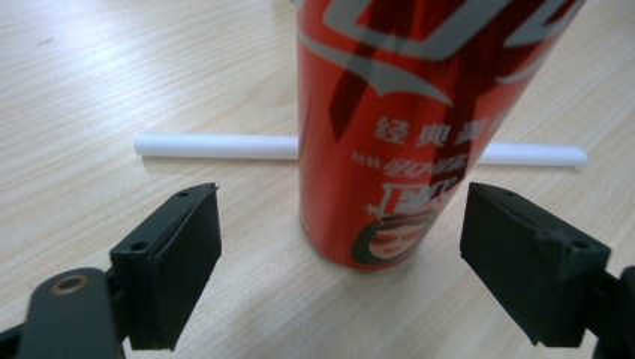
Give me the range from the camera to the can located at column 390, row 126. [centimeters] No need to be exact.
approx. 7 centimeters
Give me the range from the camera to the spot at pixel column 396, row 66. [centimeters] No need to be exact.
approx. 6 centimeters
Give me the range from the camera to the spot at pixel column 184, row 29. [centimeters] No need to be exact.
approx. 24 centimeters
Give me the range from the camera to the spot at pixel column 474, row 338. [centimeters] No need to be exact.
approx. 12 centimeters
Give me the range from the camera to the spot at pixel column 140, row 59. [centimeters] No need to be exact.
approx. 22 centimeters
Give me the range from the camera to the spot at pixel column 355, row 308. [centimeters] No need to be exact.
approx. 13 centimeters
